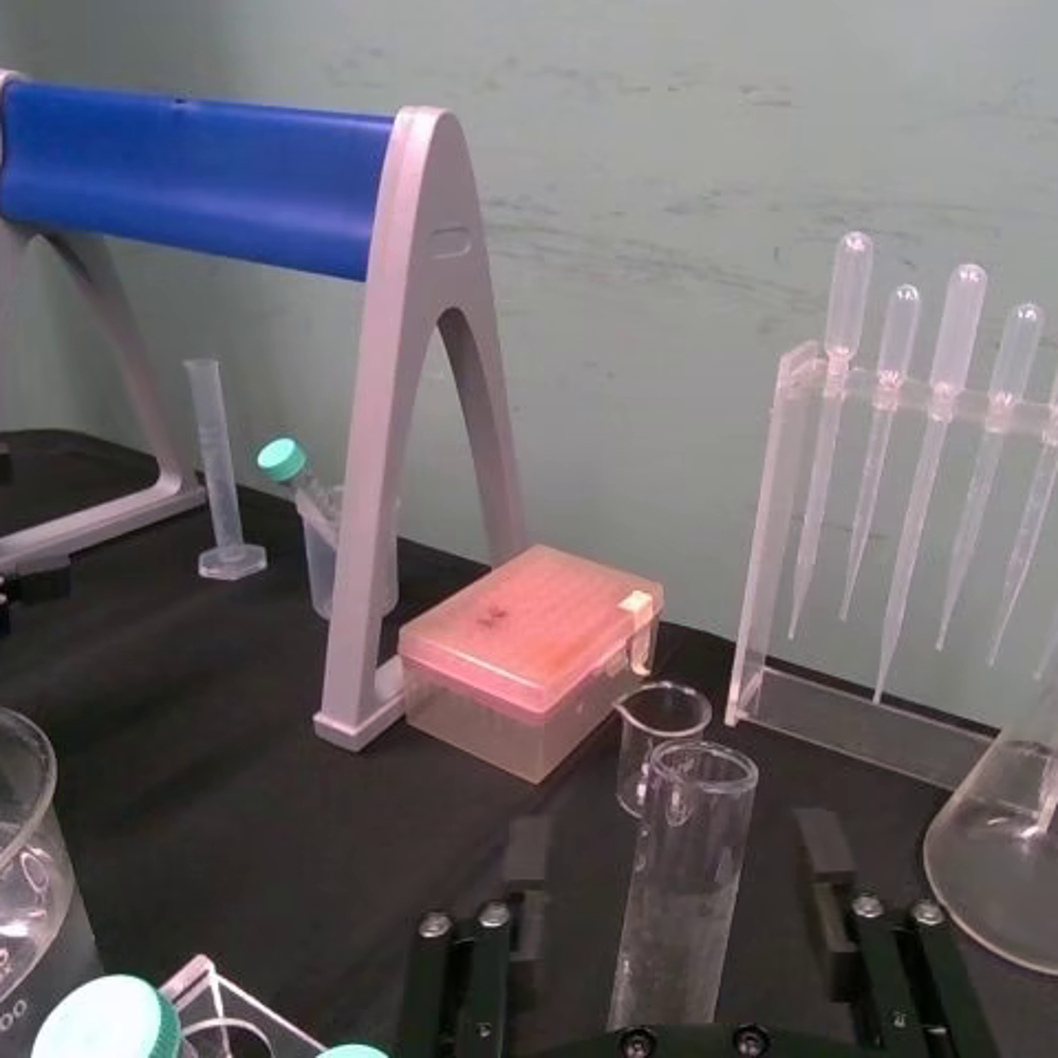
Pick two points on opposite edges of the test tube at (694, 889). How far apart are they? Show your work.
Physical size ~ 1.8 cm
Edge pixels: (630, 879), (734, 896)
Apparent size = sqrt((734 - 630)**2 + (896 - 879)**2) = 105 px
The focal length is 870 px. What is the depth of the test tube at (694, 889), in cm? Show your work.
Depth = focal length * physical size / apparent size = 870 * 1.8 / 105 = 14.9 cm
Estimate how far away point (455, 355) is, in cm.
42.3
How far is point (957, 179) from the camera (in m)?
0.598
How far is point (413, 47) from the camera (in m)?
0.752
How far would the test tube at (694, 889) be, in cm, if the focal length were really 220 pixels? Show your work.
Depth = focal length * physical size / apparent size = 220 * 1.8 / 105 = 3.8 cm
